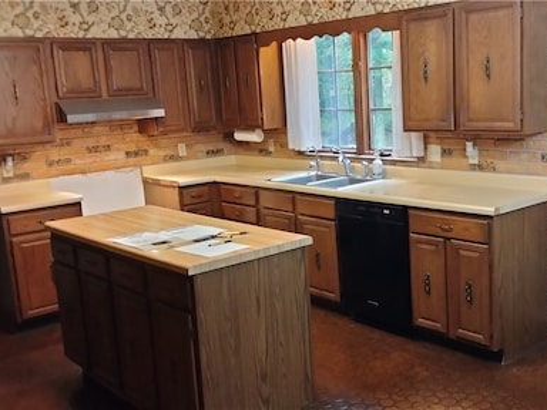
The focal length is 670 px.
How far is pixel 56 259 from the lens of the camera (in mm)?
3713

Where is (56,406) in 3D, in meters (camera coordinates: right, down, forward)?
(-1.10, 1.02, 3.54)

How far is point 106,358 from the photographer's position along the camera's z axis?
3435mm

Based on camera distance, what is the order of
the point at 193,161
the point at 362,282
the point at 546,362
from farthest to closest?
the point at 193,161 > the point at 362,282 > the point at 546,362

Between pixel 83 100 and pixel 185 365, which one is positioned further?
pixel 83 100

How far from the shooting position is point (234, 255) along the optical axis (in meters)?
2.79

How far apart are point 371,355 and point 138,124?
3.01 metres

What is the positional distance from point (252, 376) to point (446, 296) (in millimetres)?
1354

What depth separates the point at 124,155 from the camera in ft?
19.0

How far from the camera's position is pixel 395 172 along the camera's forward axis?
476cm

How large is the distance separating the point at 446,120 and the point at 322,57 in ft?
5.55

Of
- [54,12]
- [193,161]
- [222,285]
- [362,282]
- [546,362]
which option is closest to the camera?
[222,285]

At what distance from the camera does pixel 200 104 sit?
5.86m

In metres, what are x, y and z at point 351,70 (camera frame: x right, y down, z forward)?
(0.58, -1.01, 5.03)

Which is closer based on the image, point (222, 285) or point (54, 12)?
point (222, 285)

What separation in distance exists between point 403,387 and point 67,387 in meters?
1.81

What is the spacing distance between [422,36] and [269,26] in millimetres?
1759

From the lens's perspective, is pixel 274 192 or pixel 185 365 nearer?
pixel 185 365

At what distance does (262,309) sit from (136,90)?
3.10 metres

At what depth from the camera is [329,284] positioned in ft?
15.1

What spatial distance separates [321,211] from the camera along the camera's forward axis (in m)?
4.51

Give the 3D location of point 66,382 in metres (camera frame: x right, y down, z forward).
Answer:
(-1.13, 0.98, 3.84)

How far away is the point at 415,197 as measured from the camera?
12.8 ft
